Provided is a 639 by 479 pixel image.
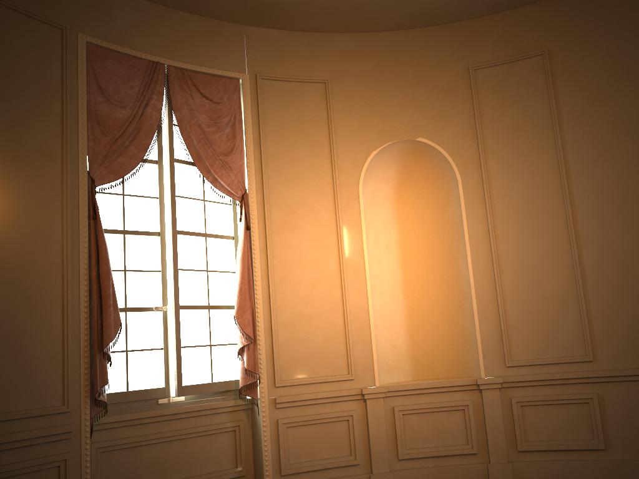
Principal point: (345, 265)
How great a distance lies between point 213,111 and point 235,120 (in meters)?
0.21

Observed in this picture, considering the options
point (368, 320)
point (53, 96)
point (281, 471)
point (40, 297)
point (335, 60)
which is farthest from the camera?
point (335, 60)

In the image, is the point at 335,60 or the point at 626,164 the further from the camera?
the point at 335,60

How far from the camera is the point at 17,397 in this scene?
137 inches

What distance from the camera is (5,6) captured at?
3801mm

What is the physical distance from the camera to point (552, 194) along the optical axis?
4.89 m

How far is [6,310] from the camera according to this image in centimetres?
351

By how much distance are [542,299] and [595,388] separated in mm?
836

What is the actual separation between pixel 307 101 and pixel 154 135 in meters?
1.46

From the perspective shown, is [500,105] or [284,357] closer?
[284,357]

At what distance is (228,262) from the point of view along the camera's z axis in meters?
4.89

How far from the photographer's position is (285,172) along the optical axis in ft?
16.4

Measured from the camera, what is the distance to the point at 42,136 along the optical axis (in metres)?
3.87

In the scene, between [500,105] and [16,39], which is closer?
[16,39]

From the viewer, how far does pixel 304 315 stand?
4830 millimetres

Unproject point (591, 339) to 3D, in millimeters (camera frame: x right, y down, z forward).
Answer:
(2067, 625, 4635)

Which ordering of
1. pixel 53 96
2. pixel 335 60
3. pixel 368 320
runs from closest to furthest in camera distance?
pixel 53 96 → pixel 368 320 → pixel 335 60

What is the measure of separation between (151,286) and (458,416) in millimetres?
2823

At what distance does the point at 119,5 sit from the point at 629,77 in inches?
168

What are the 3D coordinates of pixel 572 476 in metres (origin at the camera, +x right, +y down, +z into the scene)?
(1.87, 1.74, 4.55)

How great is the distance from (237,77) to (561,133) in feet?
9.65

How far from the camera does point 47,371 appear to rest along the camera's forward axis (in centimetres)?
365

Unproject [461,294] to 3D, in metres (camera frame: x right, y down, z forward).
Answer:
(1.09, 0.27, 5.20)
